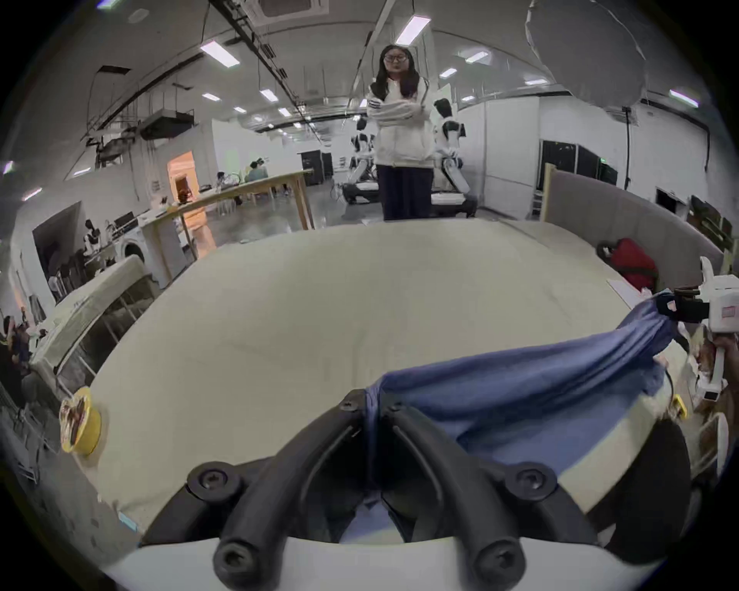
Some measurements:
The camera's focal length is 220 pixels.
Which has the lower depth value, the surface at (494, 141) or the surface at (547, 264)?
The surface at (547, 264)
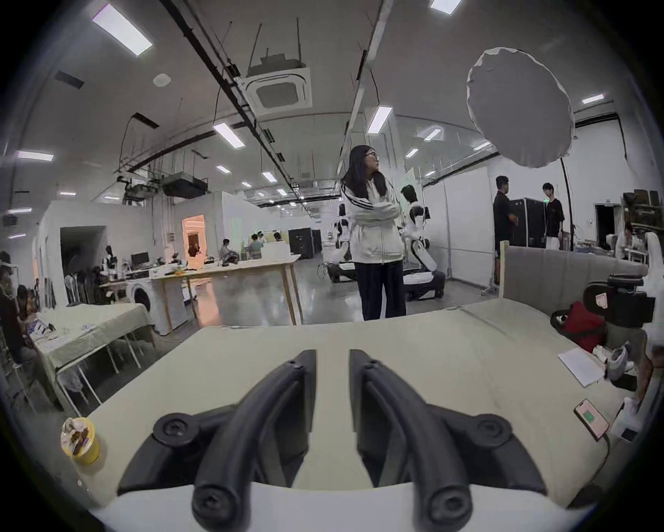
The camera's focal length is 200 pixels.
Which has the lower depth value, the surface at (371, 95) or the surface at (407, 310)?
The surface at (407, 310)
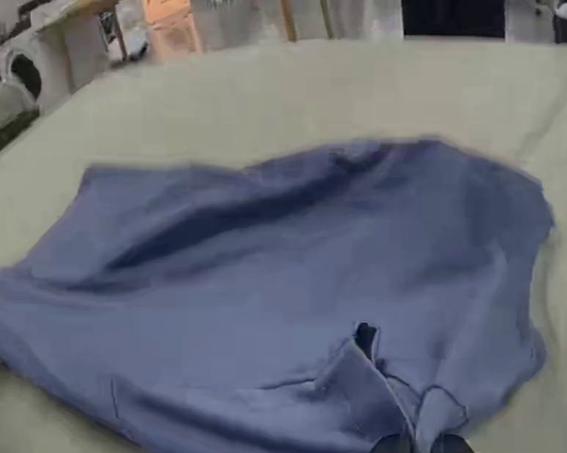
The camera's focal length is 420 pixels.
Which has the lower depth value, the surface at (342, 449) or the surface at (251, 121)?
The surface at (342, 449)
